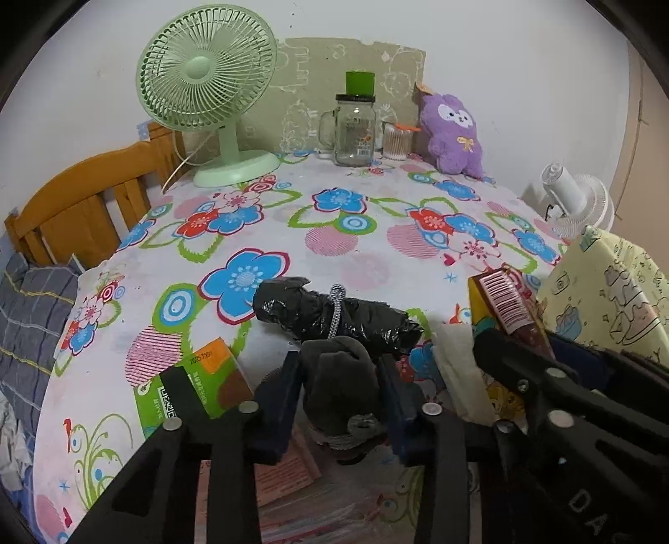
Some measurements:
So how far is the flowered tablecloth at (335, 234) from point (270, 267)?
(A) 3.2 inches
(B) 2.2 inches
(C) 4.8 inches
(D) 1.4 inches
A
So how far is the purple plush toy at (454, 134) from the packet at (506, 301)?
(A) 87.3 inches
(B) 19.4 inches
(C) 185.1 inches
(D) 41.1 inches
B
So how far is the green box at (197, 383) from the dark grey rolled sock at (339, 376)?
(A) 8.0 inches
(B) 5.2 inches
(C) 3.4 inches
C
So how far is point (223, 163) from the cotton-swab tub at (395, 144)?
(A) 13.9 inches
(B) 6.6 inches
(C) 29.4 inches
A
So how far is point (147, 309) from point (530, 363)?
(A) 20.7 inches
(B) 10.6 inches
B
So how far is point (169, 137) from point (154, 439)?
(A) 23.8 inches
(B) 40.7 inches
A
